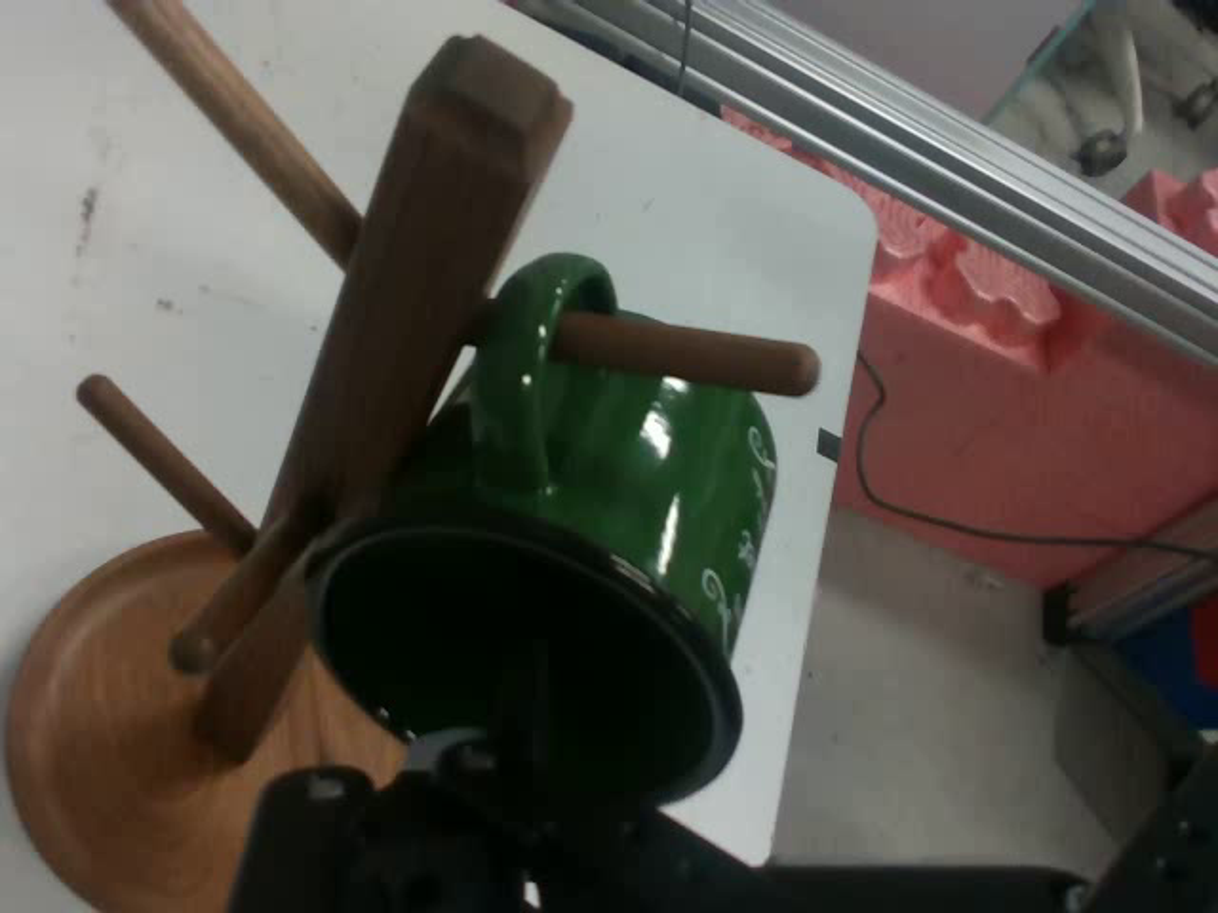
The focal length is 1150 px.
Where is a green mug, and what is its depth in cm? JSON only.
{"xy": [568, 524], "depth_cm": 20.7}
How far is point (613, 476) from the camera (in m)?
0.216
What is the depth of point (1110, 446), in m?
1.179
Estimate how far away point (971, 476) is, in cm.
126.9
